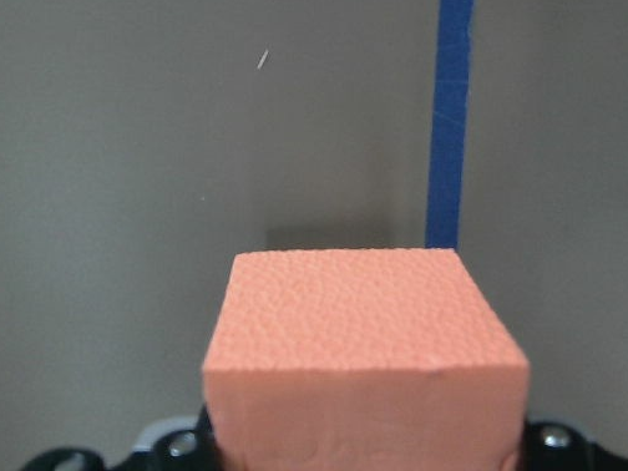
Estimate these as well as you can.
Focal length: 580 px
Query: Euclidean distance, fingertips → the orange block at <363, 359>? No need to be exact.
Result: 0.06 metres.
